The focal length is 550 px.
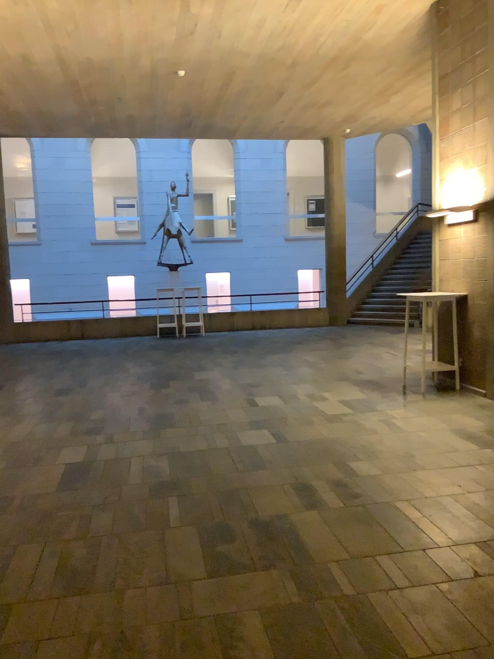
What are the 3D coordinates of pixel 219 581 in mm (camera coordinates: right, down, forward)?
(-134, 1274, 2691)

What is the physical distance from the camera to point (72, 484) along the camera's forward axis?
3959 mm

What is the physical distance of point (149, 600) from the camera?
2.57 meters

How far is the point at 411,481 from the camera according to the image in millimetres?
3838

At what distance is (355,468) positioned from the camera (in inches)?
162

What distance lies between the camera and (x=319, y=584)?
2645 mm

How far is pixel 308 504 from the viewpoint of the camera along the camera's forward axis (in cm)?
353

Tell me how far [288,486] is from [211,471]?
653mm

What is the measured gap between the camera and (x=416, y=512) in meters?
3.37

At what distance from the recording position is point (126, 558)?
2.93 m

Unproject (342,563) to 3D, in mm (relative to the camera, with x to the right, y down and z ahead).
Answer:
(494, 1239, 2812)

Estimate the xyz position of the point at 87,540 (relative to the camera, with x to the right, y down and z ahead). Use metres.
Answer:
(-0.91, 1.25, 3.14)

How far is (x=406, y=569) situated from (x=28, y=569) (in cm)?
194

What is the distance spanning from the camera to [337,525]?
3234 mm
